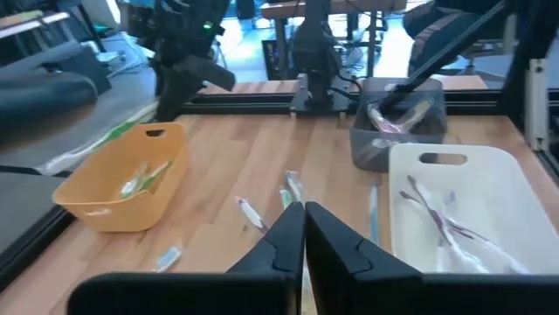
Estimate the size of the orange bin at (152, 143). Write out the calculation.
Real size ~ 21.3 cm
Edge pixels: (87, 225), (184, 128)
Size in pixels = sqrt((184 - 87)**2 + (225 - 128)**2) = 137 px
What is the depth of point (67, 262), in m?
0.40
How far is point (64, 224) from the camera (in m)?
0.46
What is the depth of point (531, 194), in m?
0.28
